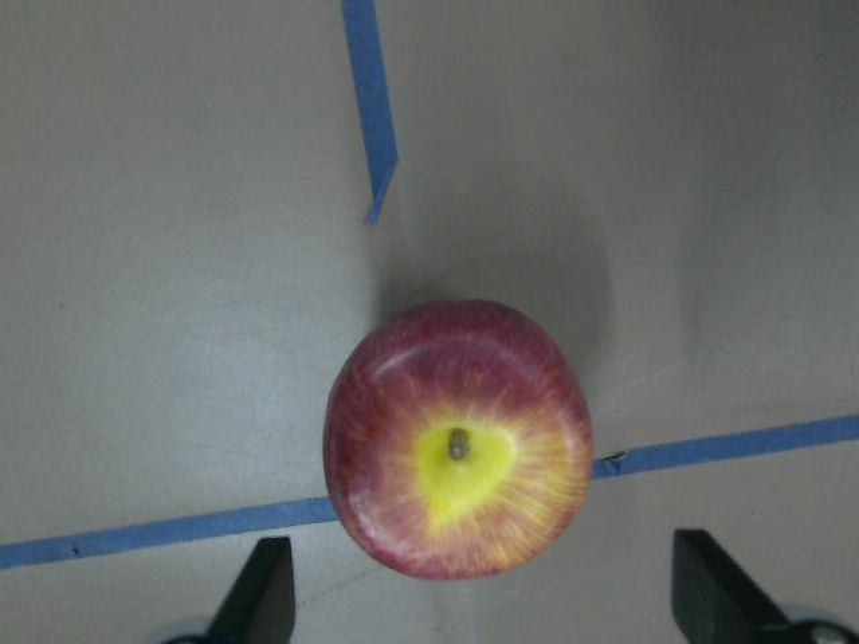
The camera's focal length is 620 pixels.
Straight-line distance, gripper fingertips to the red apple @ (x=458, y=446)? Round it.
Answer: 3 cm
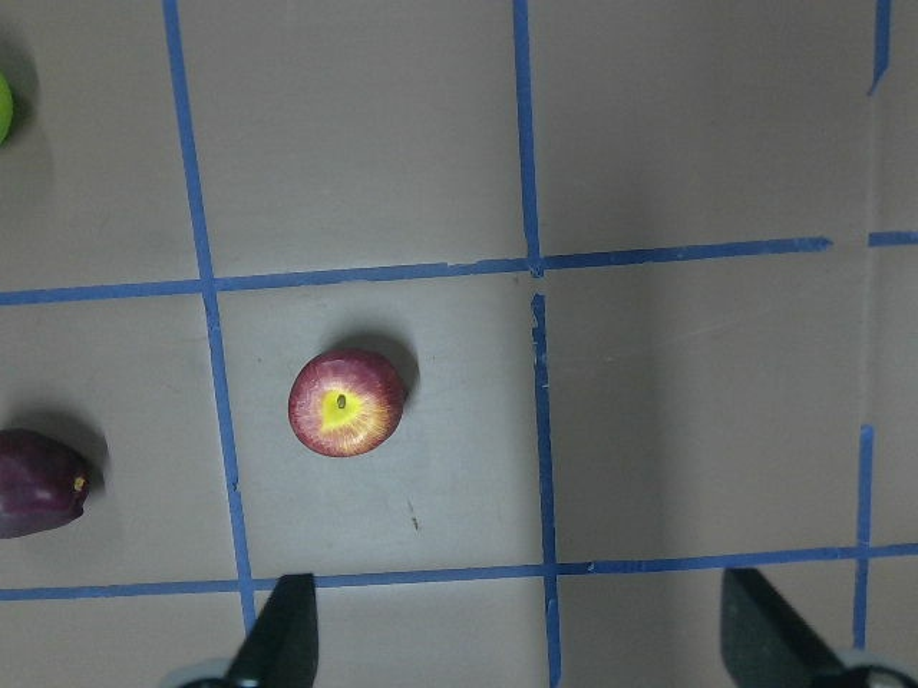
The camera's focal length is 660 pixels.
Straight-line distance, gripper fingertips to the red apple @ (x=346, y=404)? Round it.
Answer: 29 cm
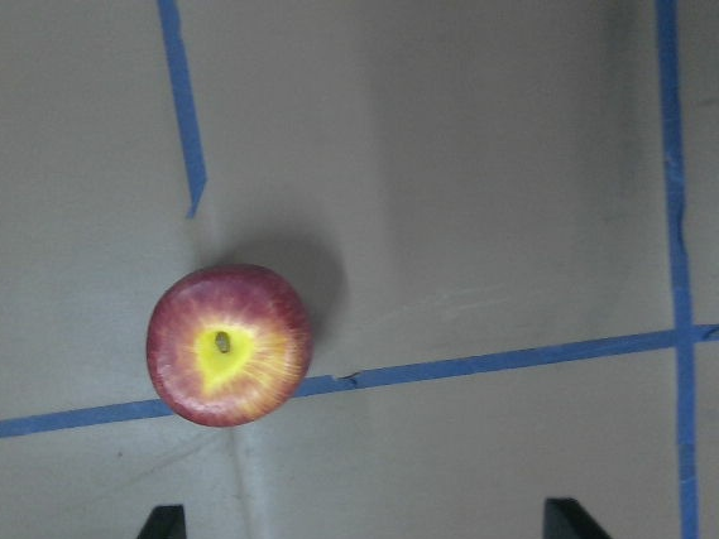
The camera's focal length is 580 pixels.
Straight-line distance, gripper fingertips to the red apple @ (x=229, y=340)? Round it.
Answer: 11 cm
